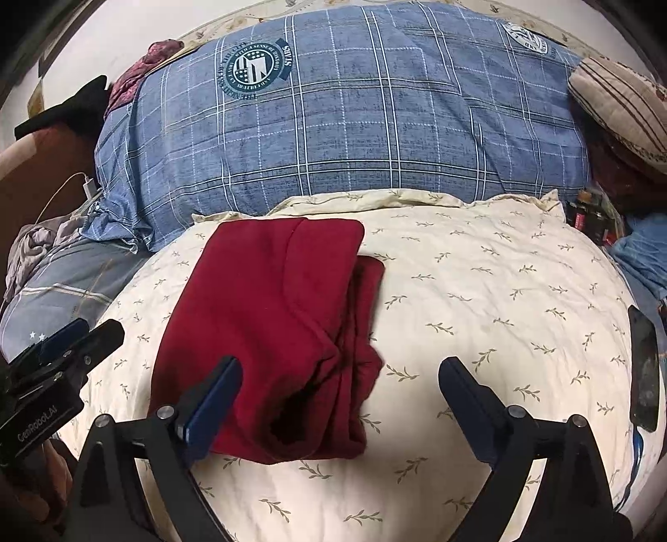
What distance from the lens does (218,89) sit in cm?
36.8

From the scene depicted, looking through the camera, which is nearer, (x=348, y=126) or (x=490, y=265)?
(x=490, y=265)

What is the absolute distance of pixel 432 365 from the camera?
0.181 meters

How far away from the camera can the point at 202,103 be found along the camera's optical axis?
1.242 ft

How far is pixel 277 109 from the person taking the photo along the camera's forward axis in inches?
14.98

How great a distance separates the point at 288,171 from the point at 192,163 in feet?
0.671

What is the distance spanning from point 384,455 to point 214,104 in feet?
1.878

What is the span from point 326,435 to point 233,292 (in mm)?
134

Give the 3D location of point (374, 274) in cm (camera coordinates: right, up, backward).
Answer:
(4.1, -0.4, -25.5)

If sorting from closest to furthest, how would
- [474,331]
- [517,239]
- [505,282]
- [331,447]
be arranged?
[331,447]
[474,331]
[505,282]
[517,239]

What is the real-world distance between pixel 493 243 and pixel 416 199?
15.4cm

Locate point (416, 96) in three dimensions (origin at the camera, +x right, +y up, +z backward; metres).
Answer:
(0.136, 0.293, -0.340)

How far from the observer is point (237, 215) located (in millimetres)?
449

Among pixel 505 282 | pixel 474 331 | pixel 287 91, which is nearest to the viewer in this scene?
pixel 474 331

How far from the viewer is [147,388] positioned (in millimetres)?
183

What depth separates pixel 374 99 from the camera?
1.172 ft

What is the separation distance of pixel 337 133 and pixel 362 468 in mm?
440

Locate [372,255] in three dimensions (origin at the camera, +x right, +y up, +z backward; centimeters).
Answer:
(4.6, 1.9, -30.0)

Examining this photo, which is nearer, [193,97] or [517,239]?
[517,239]

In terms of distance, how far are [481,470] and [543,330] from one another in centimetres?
13.7

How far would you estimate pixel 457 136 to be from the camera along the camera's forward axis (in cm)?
35.1

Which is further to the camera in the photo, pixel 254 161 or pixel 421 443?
pixel 254 161

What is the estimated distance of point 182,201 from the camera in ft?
1.458
